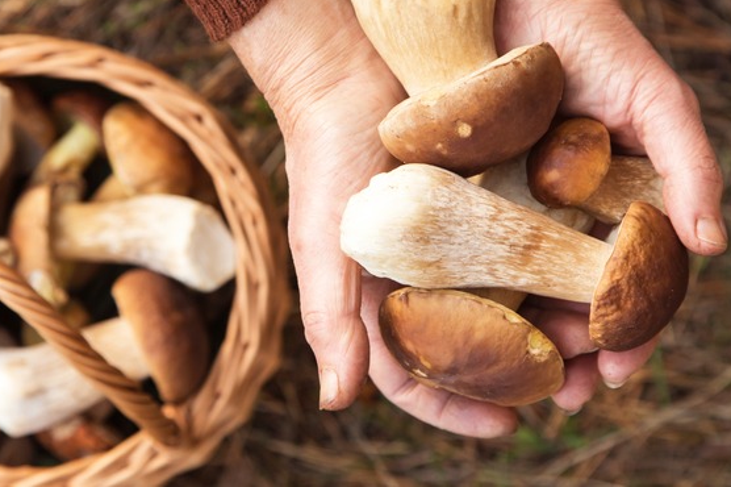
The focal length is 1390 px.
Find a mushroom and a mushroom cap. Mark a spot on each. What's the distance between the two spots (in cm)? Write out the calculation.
Mushroom: at (517, 252), depth ≈ 61.8 cm
Mushroom cap: at (470, 346), depth ≈ 59.5 cm
Difference in the image plane ≈ 4.6 cm
Depth difference = 61.8 − 59.5 = 2.3 cm
Straight-line distance = √(difference in the image plane² + depth difference²) = √(4.6² + 2.3²) = 5.1 cm
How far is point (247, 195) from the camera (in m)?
0.77
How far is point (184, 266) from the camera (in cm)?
78.4
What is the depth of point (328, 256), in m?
0.64
